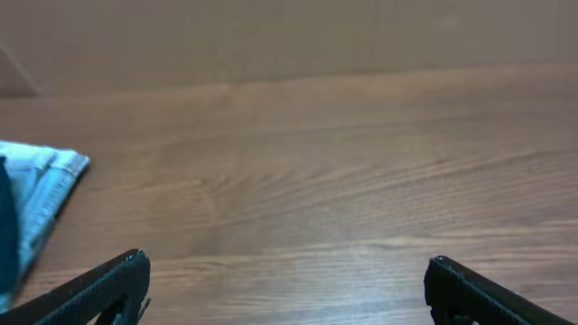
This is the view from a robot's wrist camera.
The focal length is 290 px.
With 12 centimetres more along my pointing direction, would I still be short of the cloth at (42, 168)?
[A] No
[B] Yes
[B]
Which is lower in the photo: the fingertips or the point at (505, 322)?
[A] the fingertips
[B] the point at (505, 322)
[B]
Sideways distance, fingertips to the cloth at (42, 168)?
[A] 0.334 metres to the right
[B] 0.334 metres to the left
[B]
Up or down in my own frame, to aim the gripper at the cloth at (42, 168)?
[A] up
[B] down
[B]
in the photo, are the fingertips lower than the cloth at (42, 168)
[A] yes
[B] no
[A]
